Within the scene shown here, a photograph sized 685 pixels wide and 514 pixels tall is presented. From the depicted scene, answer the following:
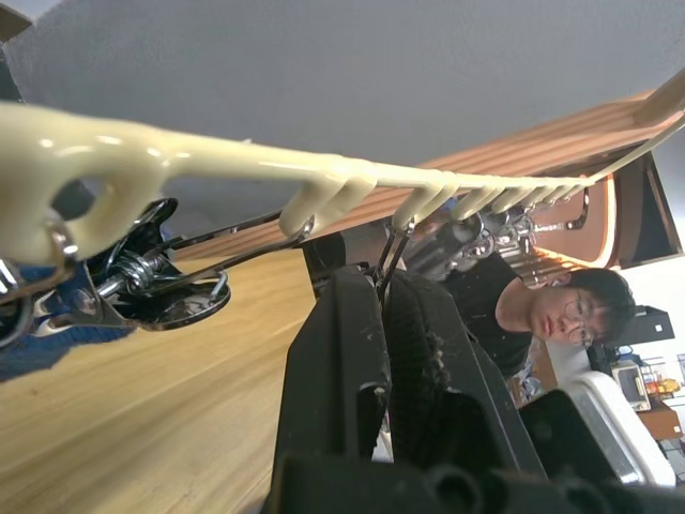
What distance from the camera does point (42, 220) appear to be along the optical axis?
0.08 m

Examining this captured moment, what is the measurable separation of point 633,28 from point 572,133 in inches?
3.80

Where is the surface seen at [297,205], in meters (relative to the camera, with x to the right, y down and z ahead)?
(-0.009, -0.011, 0.086)

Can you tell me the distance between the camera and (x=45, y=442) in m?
0.25

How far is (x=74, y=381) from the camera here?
276 millimetres

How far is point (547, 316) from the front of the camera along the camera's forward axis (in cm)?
101.2

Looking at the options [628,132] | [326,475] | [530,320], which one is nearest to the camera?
[326,475]

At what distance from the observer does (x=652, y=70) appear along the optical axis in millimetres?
378

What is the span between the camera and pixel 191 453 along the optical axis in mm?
333

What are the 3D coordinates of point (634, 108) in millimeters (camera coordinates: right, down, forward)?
(277, -143, 390)

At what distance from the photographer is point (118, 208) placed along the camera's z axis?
0.08 m

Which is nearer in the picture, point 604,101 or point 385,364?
point 385,364

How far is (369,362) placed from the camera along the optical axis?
6.4cm

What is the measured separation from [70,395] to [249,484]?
0.585 ft

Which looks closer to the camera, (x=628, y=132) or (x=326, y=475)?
(x=326, y=475)

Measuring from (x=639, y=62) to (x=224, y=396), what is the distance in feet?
1.59
